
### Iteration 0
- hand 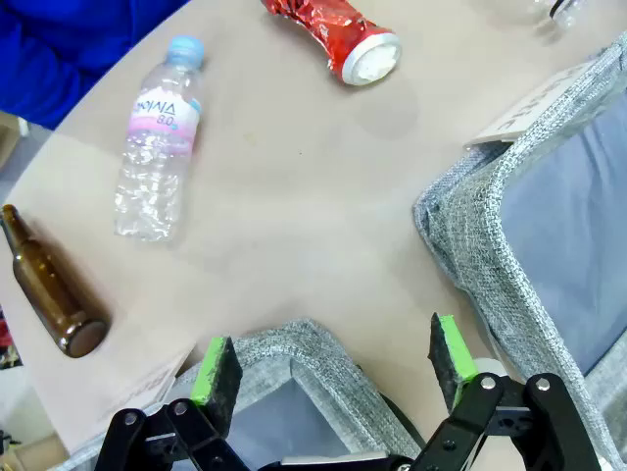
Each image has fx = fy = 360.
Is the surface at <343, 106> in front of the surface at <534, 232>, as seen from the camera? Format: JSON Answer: {"value": false}

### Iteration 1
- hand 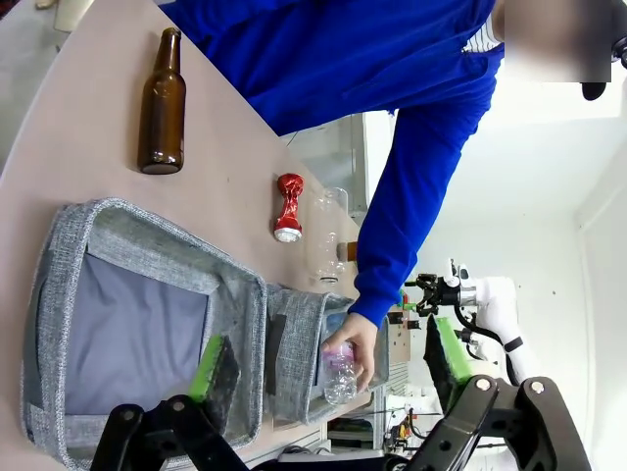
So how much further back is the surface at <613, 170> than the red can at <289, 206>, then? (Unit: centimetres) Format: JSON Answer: {"value_cm": 141.2}
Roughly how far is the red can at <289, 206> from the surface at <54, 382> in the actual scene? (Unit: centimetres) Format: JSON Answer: {"value_cm": 51.1}

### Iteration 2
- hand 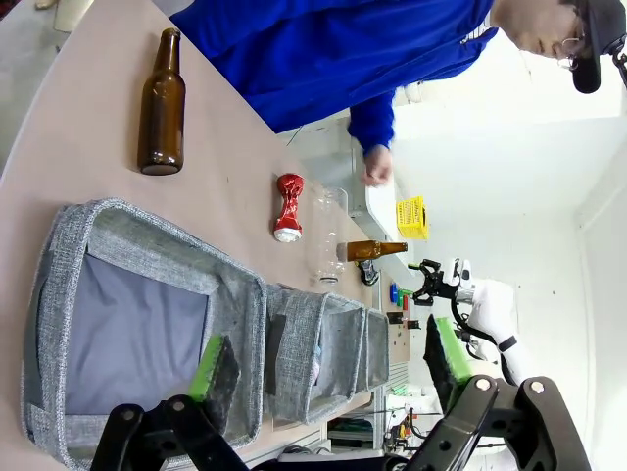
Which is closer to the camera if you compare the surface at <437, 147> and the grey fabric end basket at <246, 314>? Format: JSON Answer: {"value": "grey fabric end basket at <246, 314>"}

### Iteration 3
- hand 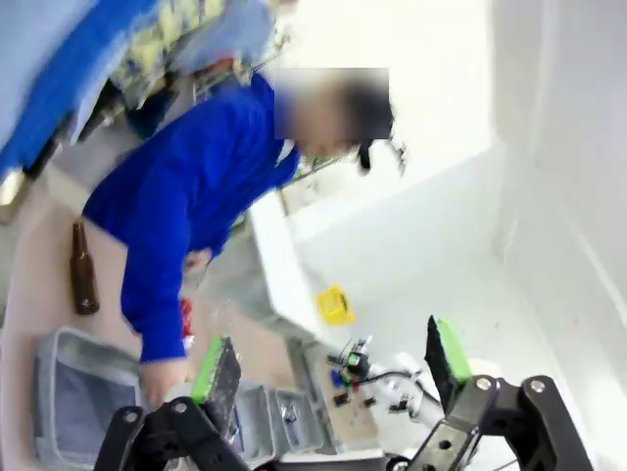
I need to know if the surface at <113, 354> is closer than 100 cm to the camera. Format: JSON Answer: {"value": true}
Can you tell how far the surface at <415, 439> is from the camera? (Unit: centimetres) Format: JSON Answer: {"value_cm": 313.7}
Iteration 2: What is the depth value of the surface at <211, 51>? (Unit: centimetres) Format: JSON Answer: {"value_cm": 52.7}
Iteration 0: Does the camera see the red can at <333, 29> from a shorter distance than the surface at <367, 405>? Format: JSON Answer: {"value": false}
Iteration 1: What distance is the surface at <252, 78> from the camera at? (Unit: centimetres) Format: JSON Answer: {"value_cm": 57.8}
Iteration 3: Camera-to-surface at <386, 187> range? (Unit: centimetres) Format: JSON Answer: {"value_cm": 255.2}
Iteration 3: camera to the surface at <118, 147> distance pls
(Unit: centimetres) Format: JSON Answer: {"value_cm": 226.8}
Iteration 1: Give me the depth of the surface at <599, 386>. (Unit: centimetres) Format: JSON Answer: {"value_cm": 249.0}
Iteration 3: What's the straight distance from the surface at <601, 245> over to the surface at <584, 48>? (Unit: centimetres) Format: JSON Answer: {"value_cm": 118.8}
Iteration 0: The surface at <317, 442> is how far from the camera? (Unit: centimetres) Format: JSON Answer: {"value_cm": 23.5}
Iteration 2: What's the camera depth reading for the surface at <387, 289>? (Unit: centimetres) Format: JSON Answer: {"value_cm": 232.1}
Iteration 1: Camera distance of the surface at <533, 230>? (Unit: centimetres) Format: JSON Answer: {"value_cm": 333.5}
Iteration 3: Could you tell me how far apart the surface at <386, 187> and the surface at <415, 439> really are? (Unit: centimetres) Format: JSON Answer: {"value_cm": 252.6}
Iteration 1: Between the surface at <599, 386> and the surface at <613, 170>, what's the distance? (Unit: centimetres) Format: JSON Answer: {"value_cm": 209.4}
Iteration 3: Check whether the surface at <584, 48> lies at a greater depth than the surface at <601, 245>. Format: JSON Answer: {"value": false}
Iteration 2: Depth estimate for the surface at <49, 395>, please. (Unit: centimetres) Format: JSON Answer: {"value_cm": 19.4}
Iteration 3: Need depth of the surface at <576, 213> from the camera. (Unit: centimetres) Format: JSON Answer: {"value_cm": 181.5}
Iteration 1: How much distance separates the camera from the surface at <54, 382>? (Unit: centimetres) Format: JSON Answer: {"value_cm": 19.2}
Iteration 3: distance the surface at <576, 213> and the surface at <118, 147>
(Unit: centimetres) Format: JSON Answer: {"value_cm": 316.6}
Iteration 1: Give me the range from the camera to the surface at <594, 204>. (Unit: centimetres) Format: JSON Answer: {"value_cm": 259.7}
